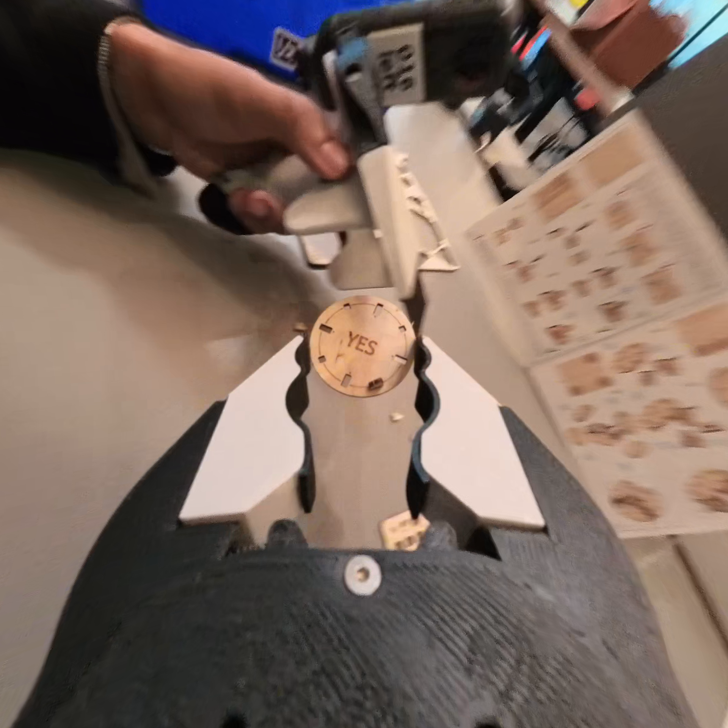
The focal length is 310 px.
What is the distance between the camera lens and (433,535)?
5.9 cm

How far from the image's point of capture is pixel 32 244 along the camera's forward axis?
0.567 feet

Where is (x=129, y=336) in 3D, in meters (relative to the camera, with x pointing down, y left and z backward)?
(-0.016, 0.136, -0.177)

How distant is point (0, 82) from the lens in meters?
0.16

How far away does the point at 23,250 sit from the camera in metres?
0.17

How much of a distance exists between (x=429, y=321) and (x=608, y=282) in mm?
174

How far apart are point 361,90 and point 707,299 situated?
323 millimetres

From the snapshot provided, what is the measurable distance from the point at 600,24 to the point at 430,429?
2.46m

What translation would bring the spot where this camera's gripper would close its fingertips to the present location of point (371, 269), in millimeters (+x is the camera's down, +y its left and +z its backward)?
(-49, -5, -51)

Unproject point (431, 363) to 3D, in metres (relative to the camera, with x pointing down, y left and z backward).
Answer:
(0.000, -0.025, -0.113)

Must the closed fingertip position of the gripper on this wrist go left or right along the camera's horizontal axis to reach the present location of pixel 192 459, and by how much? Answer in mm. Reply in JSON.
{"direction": "left", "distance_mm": 42}

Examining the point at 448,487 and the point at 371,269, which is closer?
the point at 448,487

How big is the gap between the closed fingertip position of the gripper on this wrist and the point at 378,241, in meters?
0.08

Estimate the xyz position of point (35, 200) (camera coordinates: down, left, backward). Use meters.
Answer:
(-0.098, 0.197, -0.183)

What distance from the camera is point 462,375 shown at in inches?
4.10

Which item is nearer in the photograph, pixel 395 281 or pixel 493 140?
pixel 395 281

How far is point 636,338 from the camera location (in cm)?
28.7

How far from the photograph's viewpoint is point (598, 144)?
11.24 inches

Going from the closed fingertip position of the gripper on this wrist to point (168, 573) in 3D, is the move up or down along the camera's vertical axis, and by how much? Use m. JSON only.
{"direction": "down", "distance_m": 0.051}

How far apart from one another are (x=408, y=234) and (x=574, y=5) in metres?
5.21

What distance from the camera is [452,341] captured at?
0.31 m

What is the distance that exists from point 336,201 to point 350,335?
0.209ft

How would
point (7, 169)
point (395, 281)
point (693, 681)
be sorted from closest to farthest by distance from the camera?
point (395, 281) < point (7, 169) < point (693, 681)

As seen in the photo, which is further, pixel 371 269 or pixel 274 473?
pixel 371 269

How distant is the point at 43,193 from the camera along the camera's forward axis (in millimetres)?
187

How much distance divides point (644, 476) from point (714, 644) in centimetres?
19.6

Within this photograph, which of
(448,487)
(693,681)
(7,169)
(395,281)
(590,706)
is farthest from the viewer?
(693,681)
